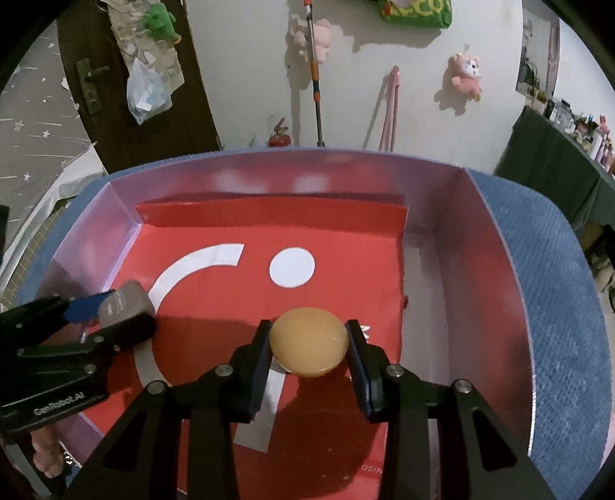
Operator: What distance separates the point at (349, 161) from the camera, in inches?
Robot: The camera is 5.3 in from the point at (349, 161).
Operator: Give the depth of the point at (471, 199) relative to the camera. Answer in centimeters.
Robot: About 10.8 cm.
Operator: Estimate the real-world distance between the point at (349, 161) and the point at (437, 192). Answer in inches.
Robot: 2.5 in
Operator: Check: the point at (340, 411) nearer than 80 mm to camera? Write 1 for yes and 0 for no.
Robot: 0
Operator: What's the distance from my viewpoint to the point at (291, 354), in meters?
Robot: That's 0.102 m.
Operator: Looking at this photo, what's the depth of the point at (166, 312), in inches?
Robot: 6.1 in or so.
